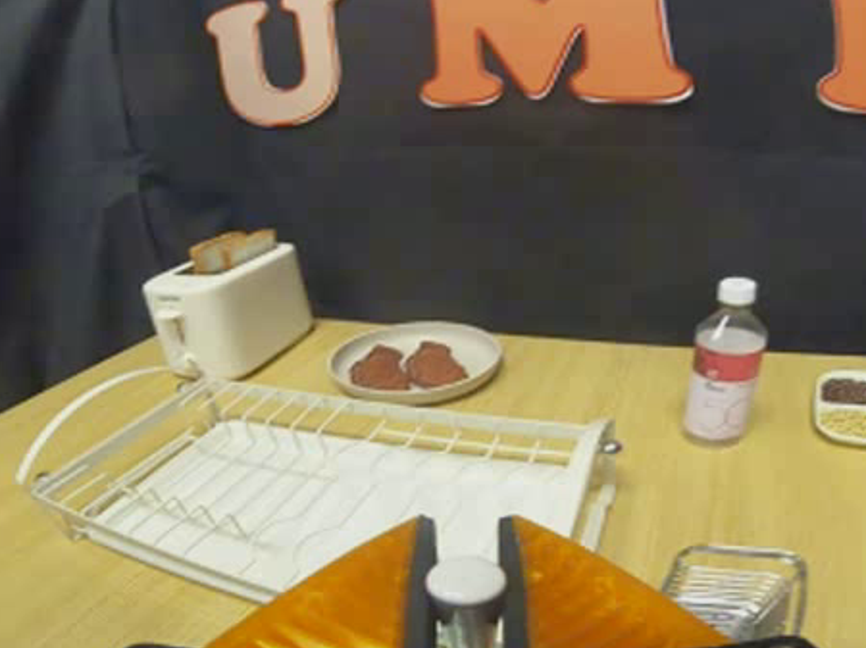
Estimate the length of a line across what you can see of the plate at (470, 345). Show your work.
Physical span: about 19.5 cm
Opposite edges: (330, 371), (501, 356)
Span in the image = sqrt((501 - 330)^2 + (371 - 356)^2) = 172 px
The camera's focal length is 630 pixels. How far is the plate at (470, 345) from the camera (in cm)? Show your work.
Depth = focal length * physical span / span in the image = 630 * 19.5 / 172 = 71.4 cm
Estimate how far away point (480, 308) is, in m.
0.82
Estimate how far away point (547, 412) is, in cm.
60.9
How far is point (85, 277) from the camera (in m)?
1.03
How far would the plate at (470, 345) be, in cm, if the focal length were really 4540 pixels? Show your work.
Depth = focal length * physical span / span in the image = 4540 * 19.5 / 172 = 514.7 cm
